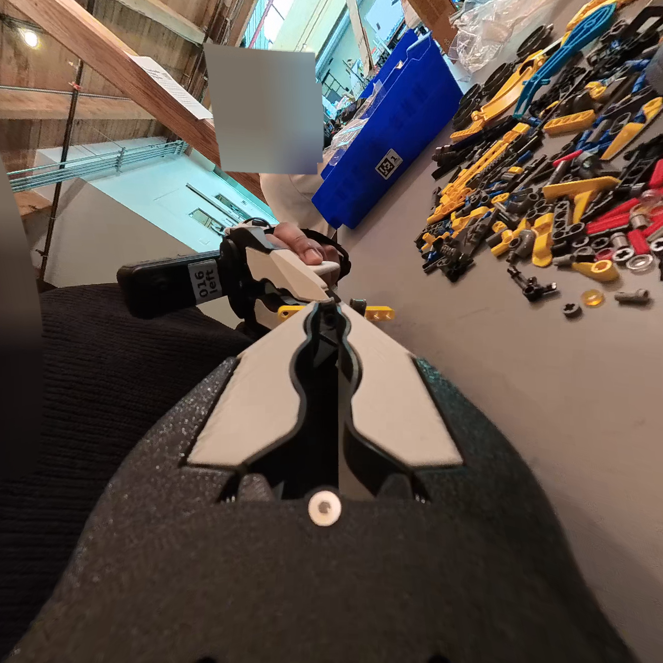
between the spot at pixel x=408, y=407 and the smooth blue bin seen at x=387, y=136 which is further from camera The smooth blue bin seen at x=387, y=136, I'd say.
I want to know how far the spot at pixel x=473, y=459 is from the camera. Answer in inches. 2.6 inches, roughly.
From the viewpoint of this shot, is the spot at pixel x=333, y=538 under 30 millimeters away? Nope.
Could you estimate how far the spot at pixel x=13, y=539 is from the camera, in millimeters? About 154 millimeters.
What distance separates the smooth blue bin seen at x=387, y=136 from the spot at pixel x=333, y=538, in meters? The distance is about 0.552 meters.
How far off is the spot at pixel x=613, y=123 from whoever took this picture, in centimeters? About 17.4 centimeters.
